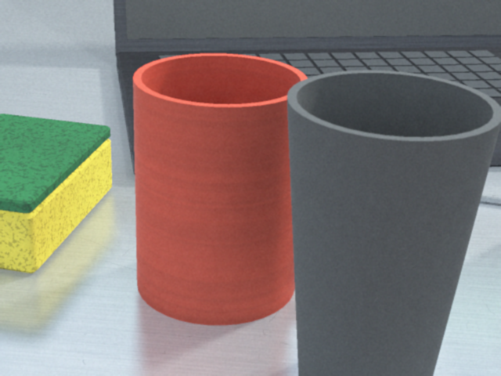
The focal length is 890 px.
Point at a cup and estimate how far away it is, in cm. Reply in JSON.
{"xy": [382, 215], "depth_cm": 26.7}
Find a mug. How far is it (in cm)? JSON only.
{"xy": [214, 187], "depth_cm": 33.6}
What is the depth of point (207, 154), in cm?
33.1
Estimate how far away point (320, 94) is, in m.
0.307
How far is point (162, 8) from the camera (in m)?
0.682
